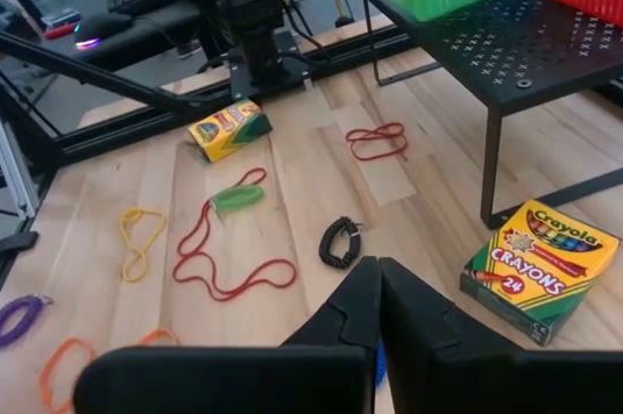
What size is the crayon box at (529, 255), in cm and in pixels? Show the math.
Physical size ≈ 7.5 cm
Endpoints: (496, 231), (583, 296)
Apparent size = √((583 − 496)² + (296 − 231)²) = 109 px
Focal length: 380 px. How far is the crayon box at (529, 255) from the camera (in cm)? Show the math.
Depth = focal length × physical size ÷ apparent size = 380 × 7.5 ÷ 109 = 26.1 cm
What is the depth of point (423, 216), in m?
0.366
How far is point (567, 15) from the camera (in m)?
0.297
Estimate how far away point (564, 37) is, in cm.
27.7
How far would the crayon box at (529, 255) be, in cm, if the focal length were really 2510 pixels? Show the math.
Depth = focal length × physical size ÷ apparent size = 2510 × 7.5 ÷ 109 = 172.7 cm
